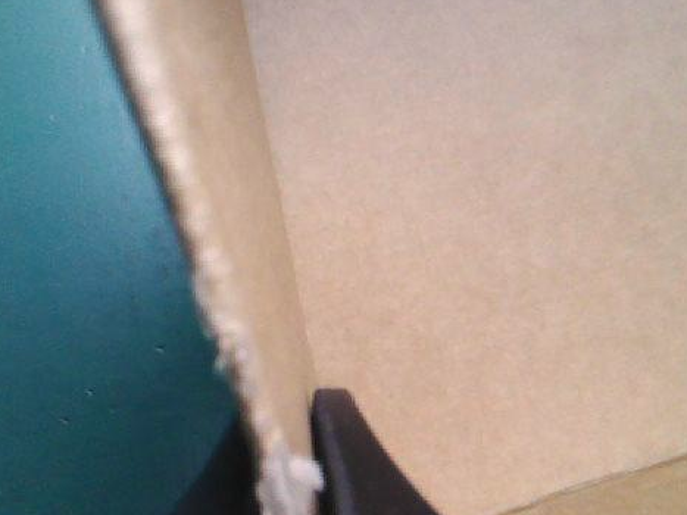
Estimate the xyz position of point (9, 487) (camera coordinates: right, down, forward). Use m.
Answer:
(-0.121, 0.084, 0.258)

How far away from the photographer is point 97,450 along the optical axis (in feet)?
0.866

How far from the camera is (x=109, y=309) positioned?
266mm

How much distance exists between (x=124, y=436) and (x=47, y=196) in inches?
3.68

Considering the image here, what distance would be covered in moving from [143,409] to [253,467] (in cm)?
19.0

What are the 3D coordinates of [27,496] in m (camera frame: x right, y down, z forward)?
(-0.115, 0.087, 0.259)

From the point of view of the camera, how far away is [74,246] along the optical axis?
264 mm

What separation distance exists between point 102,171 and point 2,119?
0.133 ft

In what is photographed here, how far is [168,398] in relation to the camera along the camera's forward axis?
0.883ft

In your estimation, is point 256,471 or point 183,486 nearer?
point 256,471

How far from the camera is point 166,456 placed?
26.8 cm

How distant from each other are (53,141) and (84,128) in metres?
0.012

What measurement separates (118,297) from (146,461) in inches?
2.43

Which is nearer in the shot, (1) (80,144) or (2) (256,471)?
(2) (256,471)

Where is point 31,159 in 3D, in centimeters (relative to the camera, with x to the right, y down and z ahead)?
(-11.6, -3.6, 26.3)

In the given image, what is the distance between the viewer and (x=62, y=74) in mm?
267

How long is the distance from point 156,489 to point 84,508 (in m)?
0.027

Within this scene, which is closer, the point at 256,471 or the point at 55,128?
the point at 256,471

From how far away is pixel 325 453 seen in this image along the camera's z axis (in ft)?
0.311

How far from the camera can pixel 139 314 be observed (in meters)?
0.269

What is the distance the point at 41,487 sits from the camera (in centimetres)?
26.0
